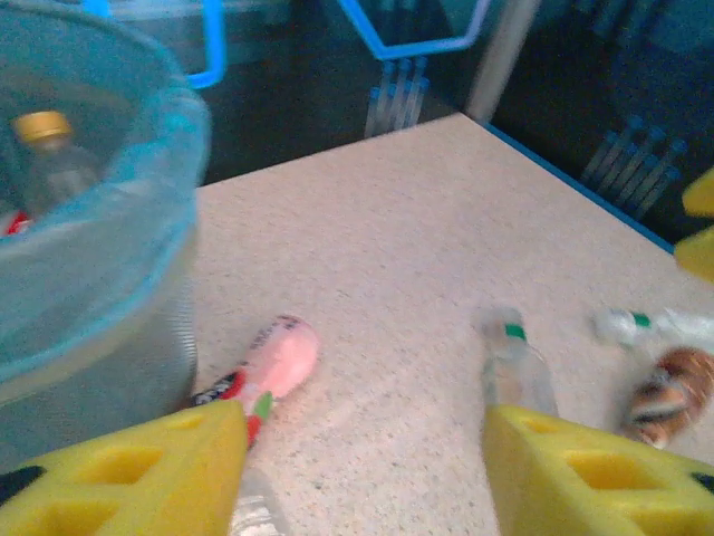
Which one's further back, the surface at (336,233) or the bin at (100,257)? the surface at (336,233)
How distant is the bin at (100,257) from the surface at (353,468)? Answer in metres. 0.298 m
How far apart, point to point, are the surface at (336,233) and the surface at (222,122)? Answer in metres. 0.209 m
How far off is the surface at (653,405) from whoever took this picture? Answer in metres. 0.430 m
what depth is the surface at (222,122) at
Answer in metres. 0.569 m
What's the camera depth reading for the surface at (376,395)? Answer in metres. 0.440 m
